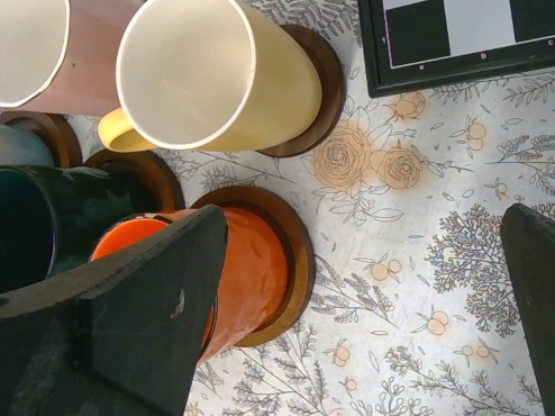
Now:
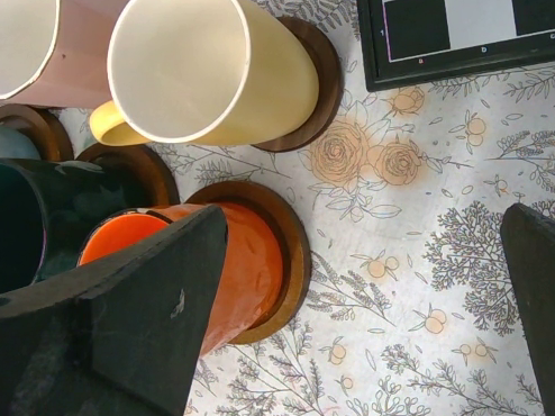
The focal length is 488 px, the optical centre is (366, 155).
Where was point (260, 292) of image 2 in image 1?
[265, 295]
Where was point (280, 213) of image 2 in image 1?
[284, 217]
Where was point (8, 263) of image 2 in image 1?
[17, 268]
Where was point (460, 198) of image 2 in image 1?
[461, 201]
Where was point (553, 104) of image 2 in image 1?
[552, 108]
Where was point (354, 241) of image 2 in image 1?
[357, 244]
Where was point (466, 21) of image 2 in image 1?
[466, 28]
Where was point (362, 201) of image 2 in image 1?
[365, 205]
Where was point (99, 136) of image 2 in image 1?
[107, 142]
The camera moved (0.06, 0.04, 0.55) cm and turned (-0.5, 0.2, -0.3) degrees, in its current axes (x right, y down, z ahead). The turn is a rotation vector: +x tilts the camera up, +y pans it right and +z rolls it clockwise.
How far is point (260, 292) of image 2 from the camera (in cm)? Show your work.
Same point in image 1: (265, 295)
Lens distortion: small
Corrected for the turn = (265, 295) rotated by (0.5, -0.2, 0.3) degrees = (263, 290)
Disparity in x = 263 − 260 = 3 px, too small to triangulate
Depth by eye ≈ 27.8 cm
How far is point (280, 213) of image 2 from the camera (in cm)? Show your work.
Same point in image 1: (284, 217)
Lens distortion: small
Corrected for the turn = (284, 217) rotated by (0.5, -0.2, 0.3) degrees = (282, 212)
Disparity in x = 282 − 280 = 2 px, too small to triangulate
Depth by eye ≈ 31.7 cm
